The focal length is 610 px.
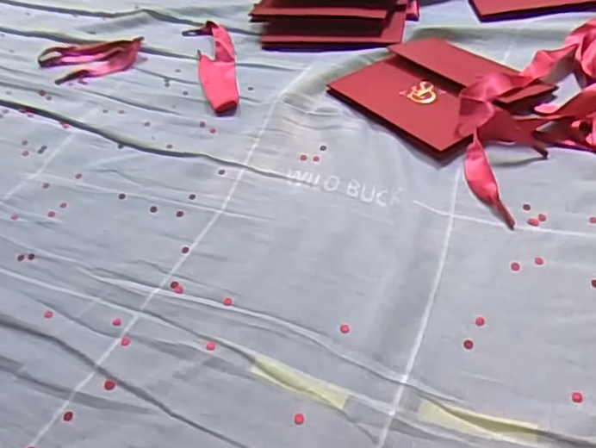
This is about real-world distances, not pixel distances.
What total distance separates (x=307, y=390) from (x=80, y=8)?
2.078ft

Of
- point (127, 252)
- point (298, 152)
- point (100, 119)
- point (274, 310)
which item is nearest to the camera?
point (274, 310)

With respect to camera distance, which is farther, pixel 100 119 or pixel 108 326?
pixel 100 119

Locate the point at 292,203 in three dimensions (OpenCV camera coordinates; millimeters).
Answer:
(-4, -15, 444)

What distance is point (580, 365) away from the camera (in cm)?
32.7

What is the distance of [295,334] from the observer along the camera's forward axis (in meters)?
0.356

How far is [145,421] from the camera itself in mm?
327

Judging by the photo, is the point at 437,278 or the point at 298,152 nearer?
the point at 437,278

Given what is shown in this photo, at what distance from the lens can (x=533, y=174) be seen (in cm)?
44.6

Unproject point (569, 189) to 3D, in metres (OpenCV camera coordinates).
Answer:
(0.191, -0.025, 0.431)

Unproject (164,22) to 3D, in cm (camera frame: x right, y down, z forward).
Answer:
(-15.3, -23.1, 70.4)

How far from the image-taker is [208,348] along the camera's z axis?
0.357 m

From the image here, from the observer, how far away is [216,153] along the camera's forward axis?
498 millimetres

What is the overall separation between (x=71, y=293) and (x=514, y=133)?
33.8 cm

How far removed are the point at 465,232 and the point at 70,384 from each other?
262mm

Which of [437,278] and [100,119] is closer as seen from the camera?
[437,278]

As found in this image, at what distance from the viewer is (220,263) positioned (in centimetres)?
41.0

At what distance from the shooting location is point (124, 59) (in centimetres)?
62.9

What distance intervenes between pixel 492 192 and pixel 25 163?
1.250 feet

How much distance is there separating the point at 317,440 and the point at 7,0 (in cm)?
76.0

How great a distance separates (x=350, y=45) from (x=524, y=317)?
35.3 centimetres

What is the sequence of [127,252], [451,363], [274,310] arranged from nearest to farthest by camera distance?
[451,363]
[274,310]
[127,252]

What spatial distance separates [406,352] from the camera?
340mm
